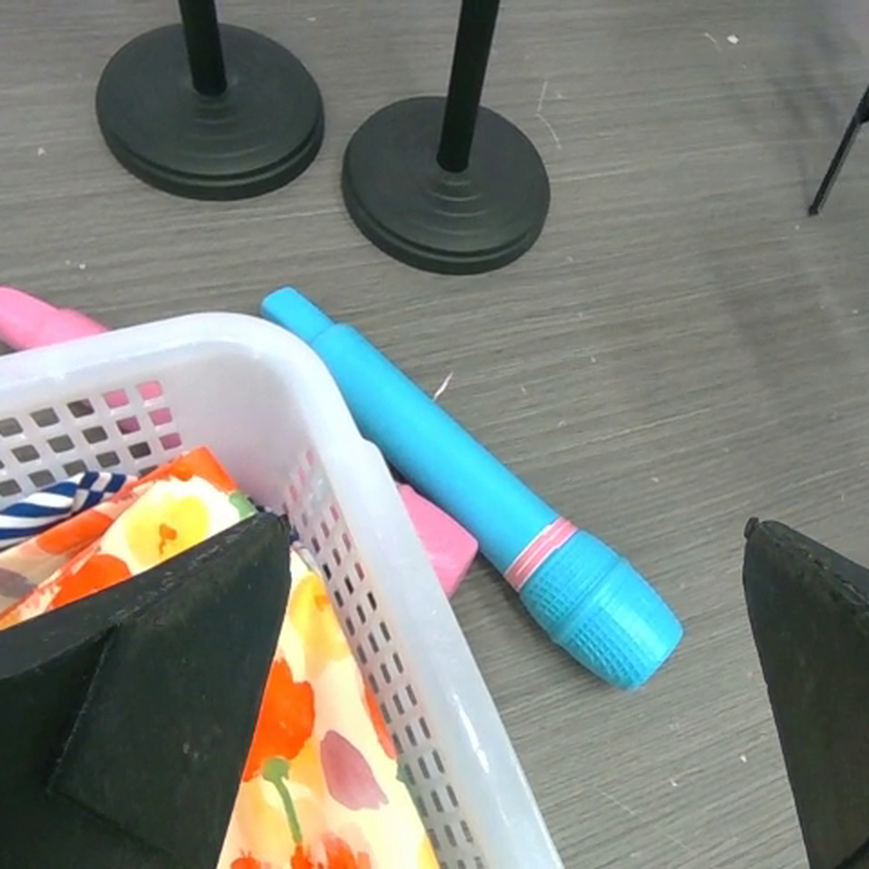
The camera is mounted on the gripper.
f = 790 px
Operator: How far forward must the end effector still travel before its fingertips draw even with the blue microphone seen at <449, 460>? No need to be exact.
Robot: Around 12 cm to go.
